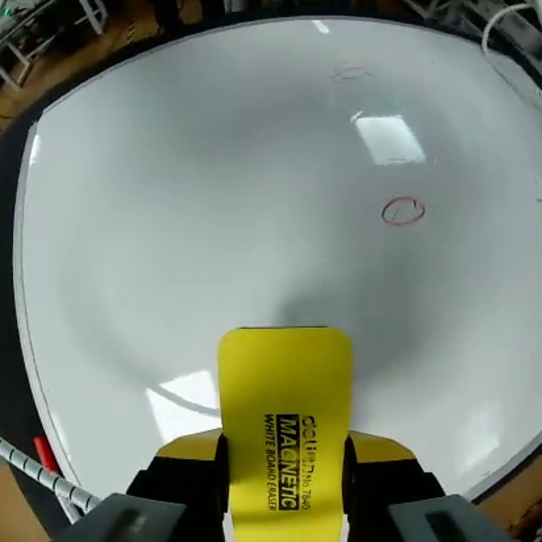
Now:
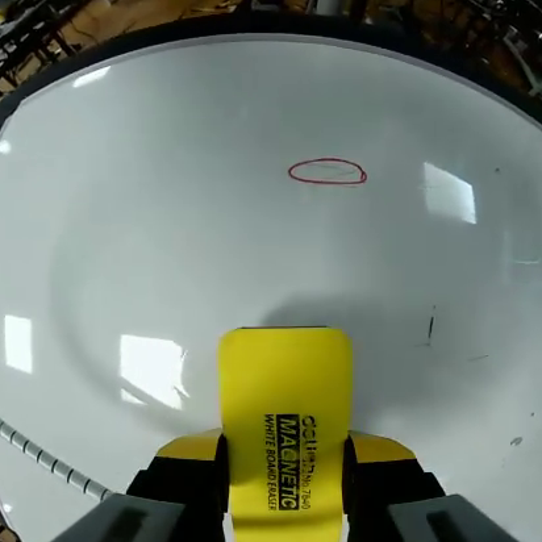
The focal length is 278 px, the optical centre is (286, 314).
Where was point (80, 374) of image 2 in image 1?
[241, 219]
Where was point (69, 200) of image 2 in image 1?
[174, 121]
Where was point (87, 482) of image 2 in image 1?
hidden
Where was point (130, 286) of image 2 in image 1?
[270, 143]
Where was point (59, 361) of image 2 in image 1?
[210, 222]
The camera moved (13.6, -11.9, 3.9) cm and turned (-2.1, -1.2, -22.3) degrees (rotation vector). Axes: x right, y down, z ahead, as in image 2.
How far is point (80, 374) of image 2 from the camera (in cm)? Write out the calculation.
In image 1: (241, 219)
Lens distortion: too large to triangulate
Estimated depth ~ 14.3 cm
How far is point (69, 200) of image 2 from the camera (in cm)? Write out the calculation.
In image 1: (174, 121)
Lens distortion: too large to triangulate
Estimated depth ~ 14.3 cm
